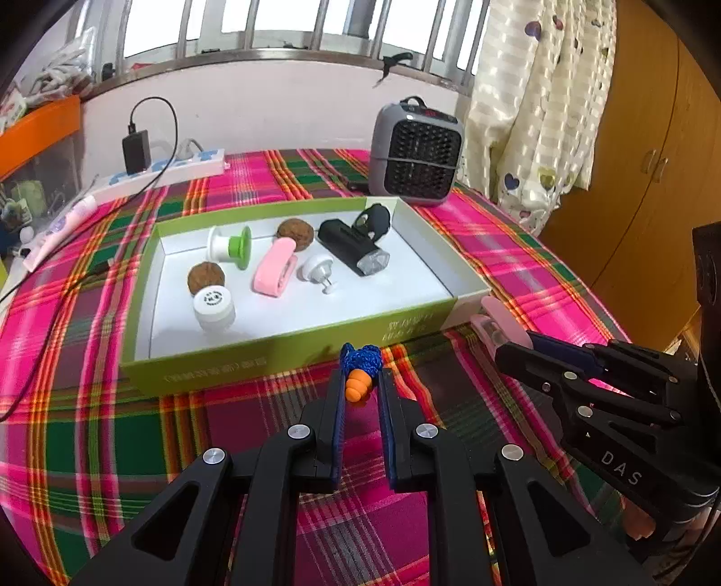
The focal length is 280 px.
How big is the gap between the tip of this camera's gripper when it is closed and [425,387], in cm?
5.5

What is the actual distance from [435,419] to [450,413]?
1.1cm

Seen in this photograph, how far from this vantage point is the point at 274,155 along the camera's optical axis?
0.431 m

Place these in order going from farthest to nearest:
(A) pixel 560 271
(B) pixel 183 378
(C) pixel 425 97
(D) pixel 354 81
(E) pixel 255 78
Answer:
(C) pixel 425 97 > (D) pixel 354 81 > (E) pixel 255 78 > (A) pixel 560 271 > (B) pixel 183 378

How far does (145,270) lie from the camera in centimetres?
15.3

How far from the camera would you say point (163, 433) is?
0.112m

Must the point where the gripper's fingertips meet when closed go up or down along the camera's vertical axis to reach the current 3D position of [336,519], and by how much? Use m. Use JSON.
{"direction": "down", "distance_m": 0.066}

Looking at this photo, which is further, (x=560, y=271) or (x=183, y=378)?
(x=560, y=271)

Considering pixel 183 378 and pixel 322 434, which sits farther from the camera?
pixel 183 378

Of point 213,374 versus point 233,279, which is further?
point 233,279

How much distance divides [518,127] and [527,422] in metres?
0.742

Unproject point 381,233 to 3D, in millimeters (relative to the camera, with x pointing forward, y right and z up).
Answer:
(238, 18, 64)

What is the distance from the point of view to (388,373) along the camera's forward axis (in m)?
0.115

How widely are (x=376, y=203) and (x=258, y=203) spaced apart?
139mm

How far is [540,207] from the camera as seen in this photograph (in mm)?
686

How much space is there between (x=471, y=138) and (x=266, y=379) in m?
0.753

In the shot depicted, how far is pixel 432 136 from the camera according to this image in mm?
273

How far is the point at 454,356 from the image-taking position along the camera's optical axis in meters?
0.184

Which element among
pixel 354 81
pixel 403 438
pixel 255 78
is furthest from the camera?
pixel 354 81

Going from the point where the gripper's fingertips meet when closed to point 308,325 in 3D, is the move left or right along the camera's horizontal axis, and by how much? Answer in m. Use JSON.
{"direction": "left", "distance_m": 0.034}

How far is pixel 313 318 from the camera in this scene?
0.610 feet

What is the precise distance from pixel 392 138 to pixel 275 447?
0.311 metres

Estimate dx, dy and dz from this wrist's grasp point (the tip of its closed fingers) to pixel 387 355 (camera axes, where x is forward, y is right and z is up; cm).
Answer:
(4.4, 1.8, 0.3)

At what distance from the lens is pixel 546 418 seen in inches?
6.13

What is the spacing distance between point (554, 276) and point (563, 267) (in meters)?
0.056

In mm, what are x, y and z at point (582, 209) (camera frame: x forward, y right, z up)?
(718, 801, 350)

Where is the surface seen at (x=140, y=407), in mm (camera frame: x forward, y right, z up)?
(117, -129, -59)
